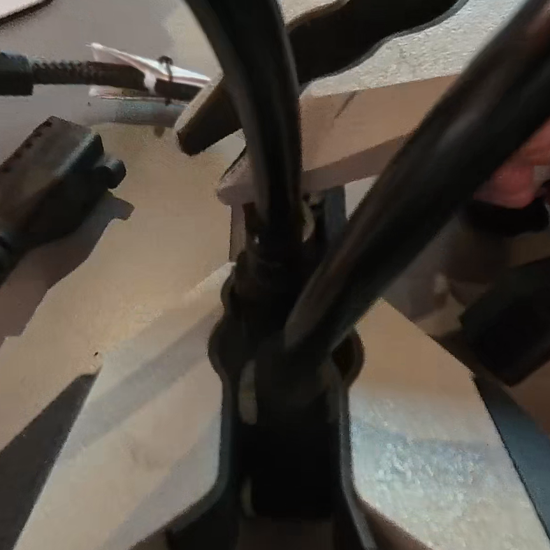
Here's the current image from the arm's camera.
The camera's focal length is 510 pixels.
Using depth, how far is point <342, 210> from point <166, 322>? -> The distance from point <342, 210> to point <166, 322> is 6.3 cm.
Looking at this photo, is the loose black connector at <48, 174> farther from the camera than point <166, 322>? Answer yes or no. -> Yes.
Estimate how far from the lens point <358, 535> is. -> Point <358, 535> is at a depth of 6.7 cm.
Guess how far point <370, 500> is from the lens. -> In camera coordinates, point <370, 500> has a depth of 6.8 cm.
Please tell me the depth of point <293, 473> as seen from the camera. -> Point <293, 473> lies at roughly 11.8 cm from the camera.
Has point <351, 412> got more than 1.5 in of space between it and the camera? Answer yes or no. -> Yes.
